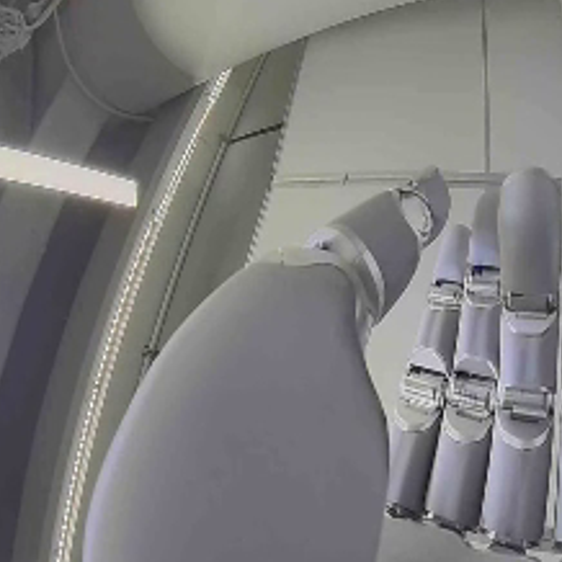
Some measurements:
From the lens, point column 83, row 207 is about 155 centimetres away.
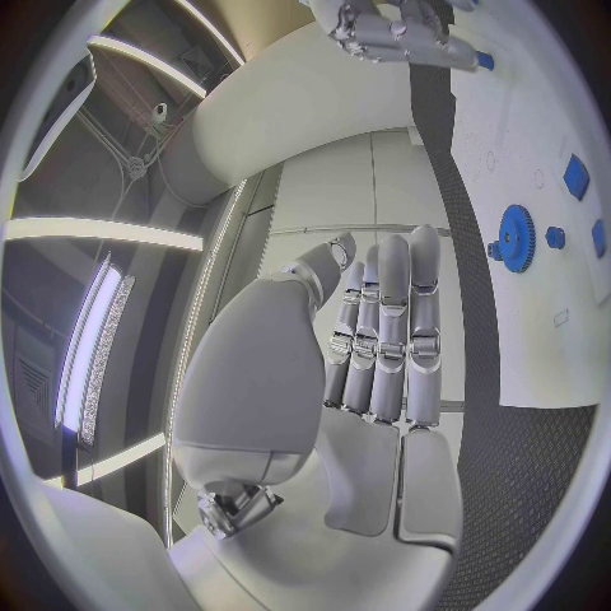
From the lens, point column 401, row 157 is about 94 centimetres away.
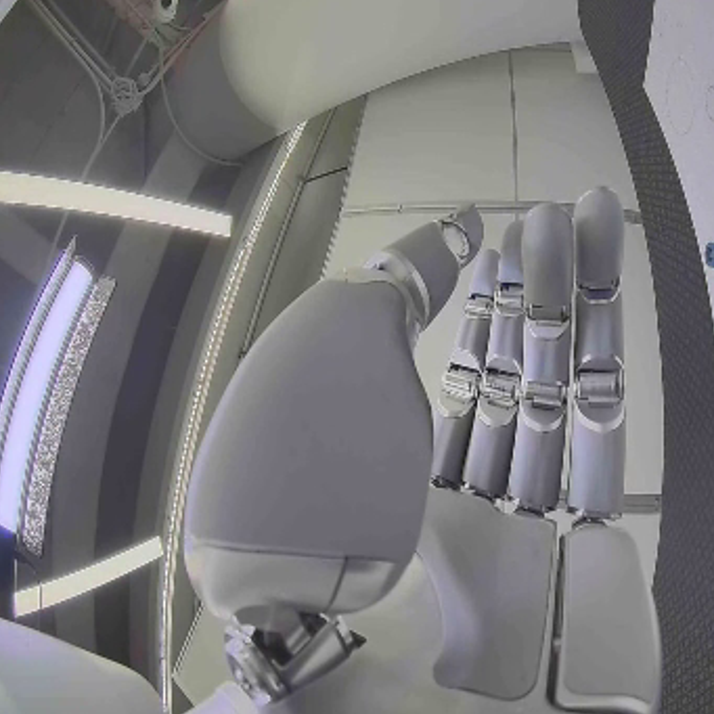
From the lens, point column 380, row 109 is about 116 centimetres away.
